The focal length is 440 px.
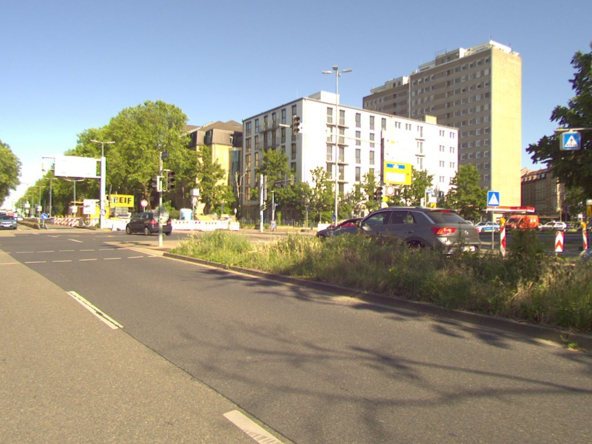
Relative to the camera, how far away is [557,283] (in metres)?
5.73

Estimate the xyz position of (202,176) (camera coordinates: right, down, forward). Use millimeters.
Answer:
(-14405, -6895, 67288)

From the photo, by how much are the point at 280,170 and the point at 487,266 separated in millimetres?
53459

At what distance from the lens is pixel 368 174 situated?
70.4 m

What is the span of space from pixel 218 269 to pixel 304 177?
52429mm

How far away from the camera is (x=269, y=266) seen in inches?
398

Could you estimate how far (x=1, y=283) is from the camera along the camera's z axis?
31.2ft

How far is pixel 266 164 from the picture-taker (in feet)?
200

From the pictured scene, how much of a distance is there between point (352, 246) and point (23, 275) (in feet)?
26.1

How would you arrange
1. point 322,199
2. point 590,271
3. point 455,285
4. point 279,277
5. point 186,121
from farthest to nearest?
1. point 186,121
2. point 322,199
3. point 279,277
4. point 455,285
5. point 590,271

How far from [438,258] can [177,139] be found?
68701mm

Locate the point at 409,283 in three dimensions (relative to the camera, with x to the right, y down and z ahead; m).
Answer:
(1.84, 0.97, 7.20)

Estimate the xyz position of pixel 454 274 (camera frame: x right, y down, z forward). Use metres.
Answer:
(2.49, 0.80, 6.98)

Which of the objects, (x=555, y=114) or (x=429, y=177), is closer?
(x=555, y=114)

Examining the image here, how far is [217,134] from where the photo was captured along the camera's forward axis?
7833cm

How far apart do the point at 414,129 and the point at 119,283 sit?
241 feet

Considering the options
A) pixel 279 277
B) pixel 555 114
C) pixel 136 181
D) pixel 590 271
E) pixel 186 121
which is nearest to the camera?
pixel 590 271

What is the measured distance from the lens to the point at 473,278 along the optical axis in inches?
271

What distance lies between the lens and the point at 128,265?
12.8m

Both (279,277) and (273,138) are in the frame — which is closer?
(279,277)

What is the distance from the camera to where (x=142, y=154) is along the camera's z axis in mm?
70117

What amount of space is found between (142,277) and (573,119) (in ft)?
116

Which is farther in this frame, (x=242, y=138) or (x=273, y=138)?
(x=242, y=138)
